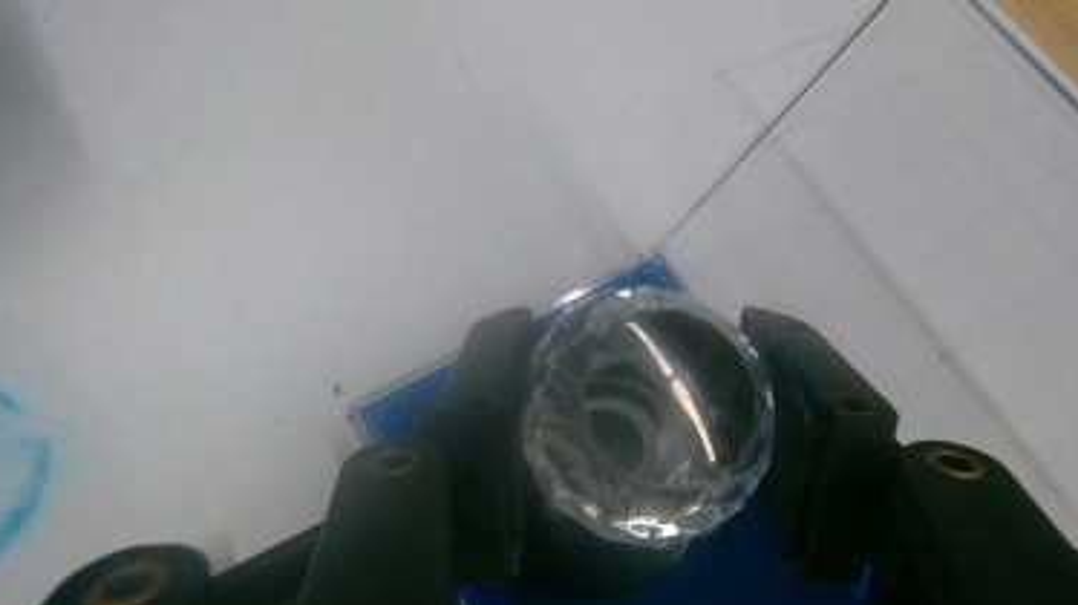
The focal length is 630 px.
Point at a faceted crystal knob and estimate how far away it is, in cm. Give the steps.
Location: (647, 422)
Edge pixels: (628, 543), (670, 293)
Span in the image = sqrt((670 - 628)^2 + (543 - 293)^2) = 254 px
True span: about 3.6 cm
Distance = focal length * true span / span in the image = 630 * 3.6 / 254 = 8.9 cm
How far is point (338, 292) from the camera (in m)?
0.160
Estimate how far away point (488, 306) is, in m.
0.167
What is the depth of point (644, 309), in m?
0.092
